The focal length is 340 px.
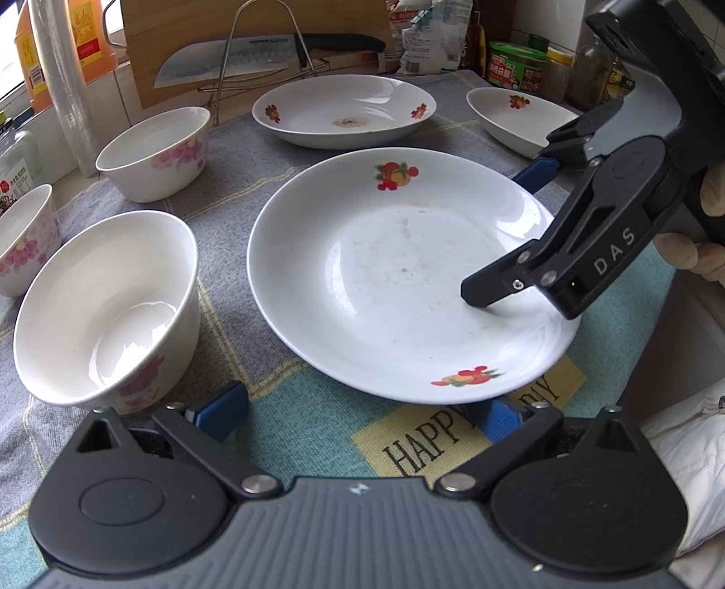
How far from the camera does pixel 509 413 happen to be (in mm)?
99

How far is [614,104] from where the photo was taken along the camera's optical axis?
13.3cm

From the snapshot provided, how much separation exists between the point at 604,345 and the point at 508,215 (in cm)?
10.3

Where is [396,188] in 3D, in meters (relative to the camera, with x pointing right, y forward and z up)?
(0.026, 0.225, 0.079)

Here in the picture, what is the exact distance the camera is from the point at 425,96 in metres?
0.302

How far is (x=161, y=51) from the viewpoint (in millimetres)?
247

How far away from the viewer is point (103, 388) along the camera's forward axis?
9.3 centimetres

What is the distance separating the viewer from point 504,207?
203mm

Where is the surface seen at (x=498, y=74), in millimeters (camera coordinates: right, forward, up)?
(227, 425, 370)

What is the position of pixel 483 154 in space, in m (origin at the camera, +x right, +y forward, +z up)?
(0.119, 0.286, 0.141)

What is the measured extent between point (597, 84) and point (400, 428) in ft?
2.091

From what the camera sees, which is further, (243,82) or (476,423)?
(243,82)

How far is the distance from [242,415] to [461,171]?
20.1 cm

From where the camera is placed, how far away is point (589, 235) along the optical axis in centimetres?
10.3

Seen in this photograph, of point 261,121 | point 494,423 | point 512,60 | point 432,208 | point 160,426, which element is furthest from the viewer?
point 512,60

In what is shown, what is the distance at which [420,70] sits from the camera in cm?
43.6

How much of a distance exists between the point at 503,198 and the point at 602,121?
0.088m

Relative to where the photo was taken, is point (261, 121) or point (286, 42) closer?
point (261, 121)

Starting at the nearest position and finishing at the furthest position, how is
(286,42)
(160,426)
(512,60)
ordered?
(160,426)
(286,42)
(512,60)

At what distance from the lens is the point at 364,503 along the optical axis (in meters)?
0.055

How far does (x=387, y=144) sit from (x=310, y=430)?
251 millimetres

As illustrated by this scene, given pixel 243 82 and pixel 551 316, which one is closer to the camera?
pixel 551 316

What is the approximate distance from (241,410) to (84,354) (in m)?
0.104
